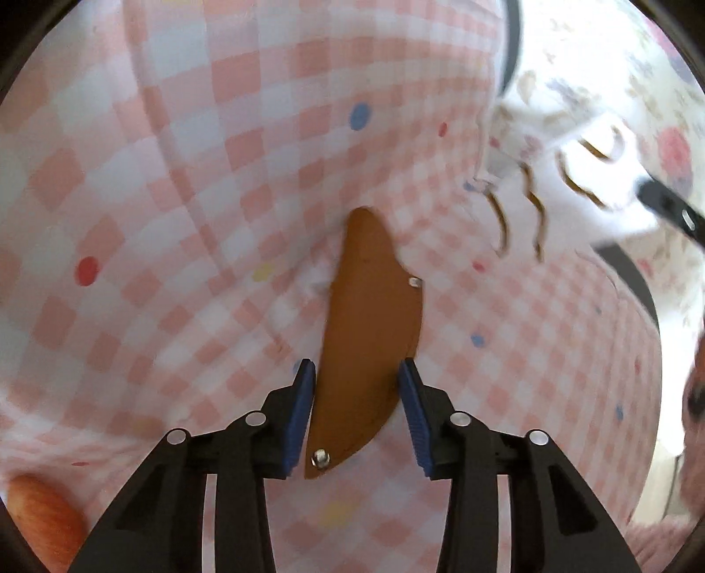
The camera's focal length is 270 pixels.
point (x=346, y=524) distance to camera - 105 mm
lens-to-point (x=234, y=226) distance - 86 mm
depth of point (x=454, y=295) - 190 mm
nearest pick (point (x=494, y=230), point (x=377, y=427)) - Point (x=377, y=427)
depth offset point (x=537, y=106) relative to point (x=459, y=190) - 84 mm
